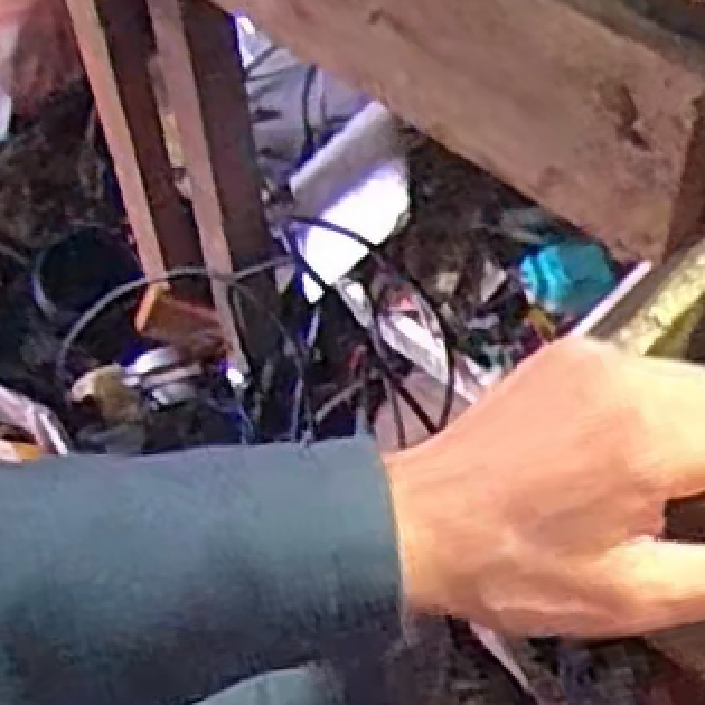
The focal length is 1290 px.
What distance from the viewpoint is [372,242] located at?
0.949 m

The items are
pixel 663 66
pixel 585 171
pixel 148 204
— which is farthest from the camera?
pixel 148 204

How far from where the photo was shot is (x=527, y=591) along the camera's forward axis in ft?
1.283

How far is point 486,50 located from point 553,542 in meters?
0.283

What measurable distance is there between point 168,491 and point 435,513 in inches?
3.27

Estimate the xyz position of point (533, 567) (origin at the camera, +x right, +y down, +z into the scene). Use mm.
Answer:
(54, 64, 389)

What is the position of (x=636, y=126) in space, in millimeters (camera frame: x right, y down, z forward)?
(124, -99, 564)

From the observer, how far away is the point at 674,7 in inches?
19.87

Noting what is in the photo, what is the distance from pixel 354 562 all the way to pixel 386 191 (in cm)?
60.6

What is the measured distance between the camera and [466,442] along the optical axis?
1.320 ft

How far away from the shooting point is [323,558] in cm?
38.3

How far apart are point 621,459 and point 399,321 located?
618mm

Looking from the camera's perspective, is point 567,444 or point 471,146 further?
point 471,146

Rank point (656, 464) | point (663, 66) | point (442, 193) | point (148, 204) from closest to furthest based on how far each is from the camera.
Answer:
point (656, 464)
point (663, 66)
point (442, 193)
point (148, 204)

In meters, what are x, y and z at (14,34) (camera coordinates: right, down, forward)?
(-0.314, -0.296, 1.182)

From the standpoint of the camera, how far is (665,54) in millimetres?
527

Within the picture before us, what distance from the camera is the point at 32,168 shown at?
1272 mm

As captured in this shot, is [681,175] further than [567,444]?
Yes

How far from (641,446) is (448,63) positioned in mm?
294

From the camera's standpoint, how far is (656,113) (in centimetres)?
55.0

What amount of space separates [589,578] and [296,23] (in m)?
0.378

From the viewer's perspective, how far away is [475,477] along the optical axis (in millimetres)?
396
